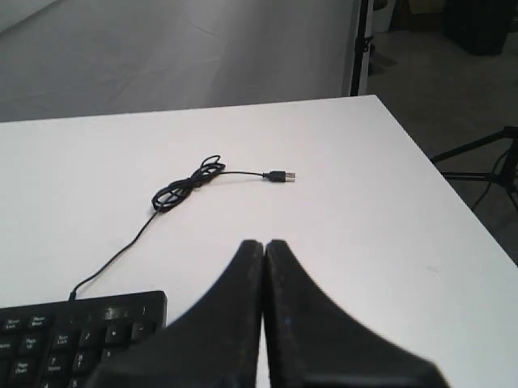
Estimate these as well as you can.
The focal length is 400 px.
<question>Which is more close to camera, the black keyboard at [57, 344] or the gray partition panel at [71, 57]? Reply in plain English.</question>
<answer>Between the gray partition panel at [71, 57] and the black keyboard at [57, 344], the nearer to the camera turns out to be the black keyboard.</answer>
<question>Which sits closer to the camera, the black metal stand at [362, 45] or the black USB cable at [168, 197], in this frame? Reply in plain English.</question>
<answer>From the camera's viewpoint, the closer of the black metal stand at [362, 45] and the black USB cable at [168, 197] is the black USB cable.</answer>
